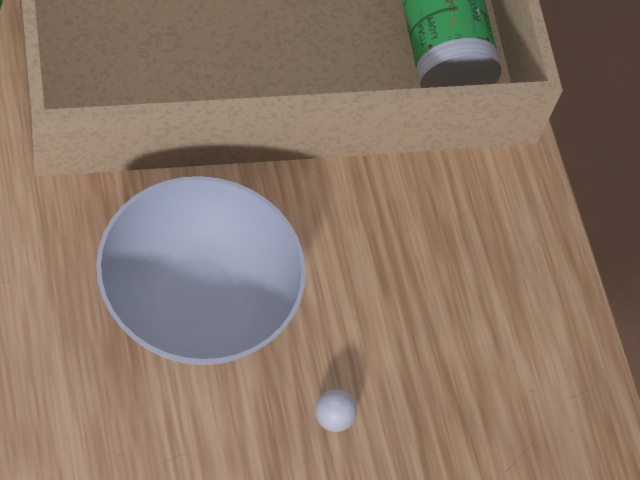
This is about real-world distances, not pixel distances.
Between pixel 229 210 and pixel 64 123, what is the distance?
13.1 cm

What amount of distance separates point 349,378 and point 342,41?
0.925 ft

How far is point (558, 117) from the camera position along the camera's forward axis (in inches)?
82.60

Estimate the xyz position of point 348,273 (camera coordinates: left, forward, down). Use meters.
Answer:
(-0.021, 1.144, 0.024)

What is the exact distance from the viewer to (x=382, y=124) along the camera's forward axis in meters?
1.156

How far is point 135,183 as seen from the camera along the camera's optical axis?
1.155 metres

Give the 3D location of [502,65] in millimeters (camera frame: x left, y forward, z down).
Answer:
(-143, 1245, -137)

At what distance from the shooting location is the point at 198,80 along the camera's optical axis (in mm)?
1200

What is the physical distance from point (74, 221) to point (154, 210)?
0.063m

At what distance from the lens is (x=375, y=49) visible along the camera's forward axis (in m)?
1.236

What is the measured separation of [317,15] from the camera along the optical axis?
4.079 feet

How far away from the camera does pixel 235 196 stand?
1.116 m

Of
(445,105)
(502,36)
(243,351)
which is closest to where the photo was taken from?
(243,351)

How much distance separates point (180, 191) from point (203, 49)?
0.151 m

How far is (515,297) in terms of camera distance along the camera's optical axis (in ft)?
3.785

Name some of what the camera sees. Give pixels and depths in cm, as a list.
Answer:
- bowl (200, 270): 112.4 cm

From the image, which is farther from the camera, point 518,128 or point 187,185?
point 518,128

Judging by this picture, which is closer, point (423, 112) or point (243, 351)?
point (243, 351)
